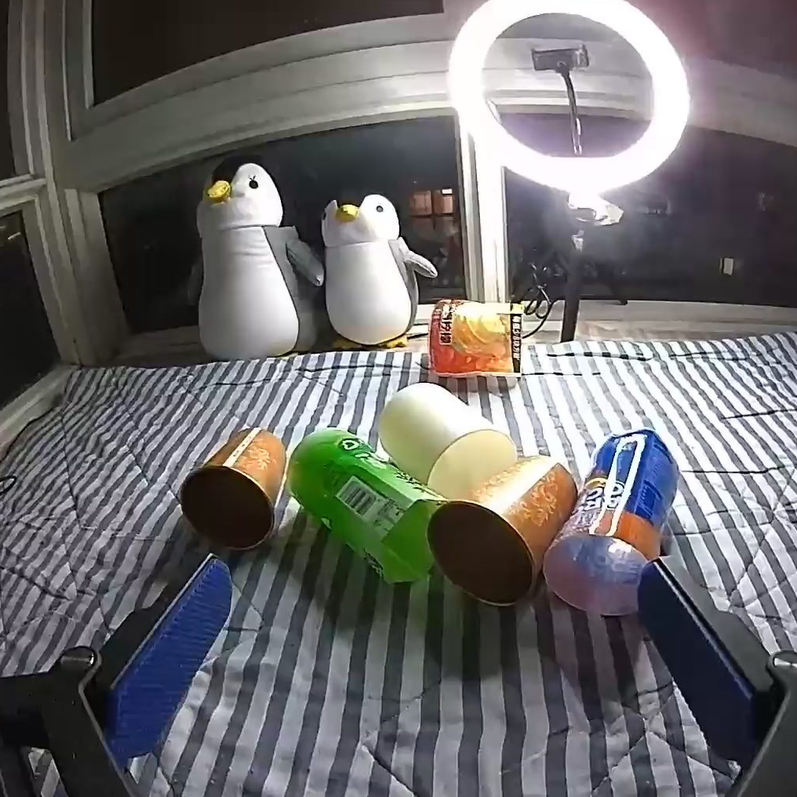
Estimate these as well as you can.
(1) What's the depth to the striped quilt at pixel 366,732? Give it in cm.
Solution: 21.4 centimeters
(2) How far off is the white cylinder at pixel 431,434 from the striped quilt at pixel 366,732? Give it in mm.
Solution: 198 millimeters
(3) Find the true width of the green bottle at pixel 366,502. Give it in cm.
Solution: 6.0 centimeters
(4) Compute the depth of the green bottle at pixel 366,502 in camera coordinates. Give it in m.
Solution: 0.294 meters
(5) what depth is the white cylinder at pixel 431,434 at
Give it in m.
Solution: 0.336 meters
